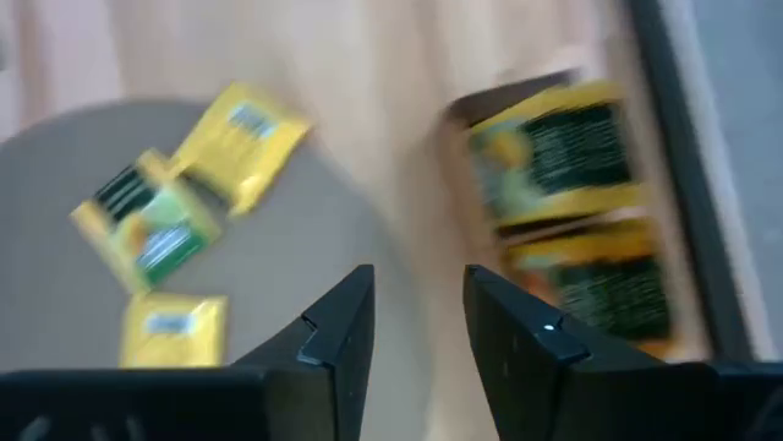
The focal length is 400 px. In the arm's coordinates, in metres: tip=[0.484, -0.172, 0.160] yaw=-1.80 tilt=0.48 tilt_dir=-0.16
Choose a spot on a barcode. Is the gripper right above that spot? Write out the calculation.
Barcode: pixel (246, 116)
Going straight down, the gripper lands at: (412, 275)
Offset right in the picture ≈ -0.114 m
Offset up in the picture ≈ 0.107 m
Picture right, in the arm's axes = (cos(yaw), sin(yaw)) = (cos(-1.80), sin(-1.80)) = (-0.227, -0.974)
Picture up, in the arm's axes = (-sin(yaw), cos(yaw)) = (0.974, -0.227)
Move = offset right * picture right + offset up * picture up = -0.114 * (-0.227, -0.974) + 0.107 * (0.974, -0.227) = (0.130, 0.087) m
Target = tip + move = (0.484, -0.172) + (0.130, 0.087) = (0.614, -0.085) m
Length of the move = sqrt(0.130^2 + 0.087^2) = 0.156 m
Lined up (within 0.02 m)? 0.156 >= 0.02, so no
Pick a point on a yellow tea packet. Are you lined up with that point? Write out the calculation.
Yellow tea packet: pixel (235, 151)
Going straight down, the gripper lands at: (412, 275)
Offset right in the picture ≈ -0.120 m
Offset up in the picture ≈ 0.082 m
Picture right, in the arm's axes = (cos(yaw), sin(yaw)) = (cos(-1.80), sin(-1.80)) = (-0.227, -0.974)
Picture up, in the arm's axes = (-sin(yaw), cos(yaw)) = (0.974, -0.227)
Move = offset right * picture right + offset up * picture up = -0.120 * (-0.227, -0.974) + 0.082 * (0.974, -0.227) = (0.107, 0.098) m
Target = tip + move = (0.484, -0.172) + (0.107, 0.098) = (0.591, -0.074) m
Length of the move = sqrt(0.107^2 + 0.098^2) = 0.145 m
Lined up (within 0.02 m)? 0.145 >= 0.02, so no
